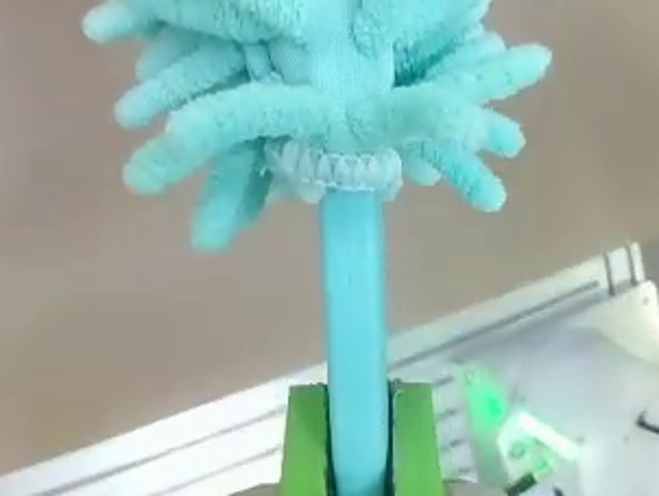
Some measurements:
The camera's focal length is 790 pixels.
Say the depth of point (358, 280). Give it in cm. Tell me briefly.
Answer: Maybe 11.9 centimeters.
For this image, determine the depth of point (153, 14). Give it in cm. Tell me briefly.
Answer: Around 10.8 centimeters.
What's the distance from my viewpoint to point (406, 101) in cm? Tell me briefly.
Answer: Depth: 10.6 centimeters.
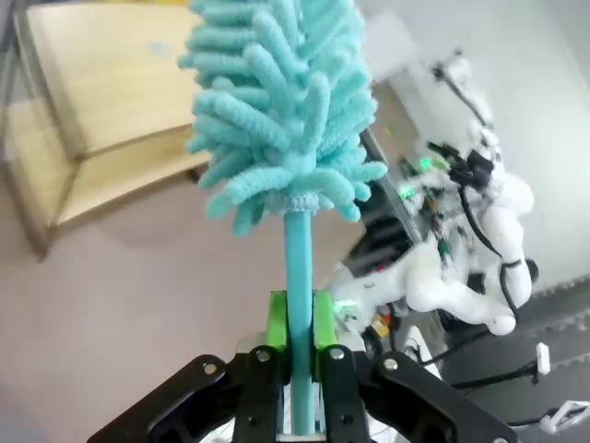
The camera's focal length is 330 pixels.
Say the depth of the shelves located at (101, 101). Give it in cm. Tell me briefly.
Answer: Maybe 26.4 centimeters.
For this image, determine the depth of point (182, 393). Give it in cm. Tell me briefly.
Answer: Around 8.9 centimeters.
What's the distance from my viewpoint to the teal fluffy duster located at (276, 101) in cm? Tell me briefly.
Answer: Depth: 9.9 centimeters.
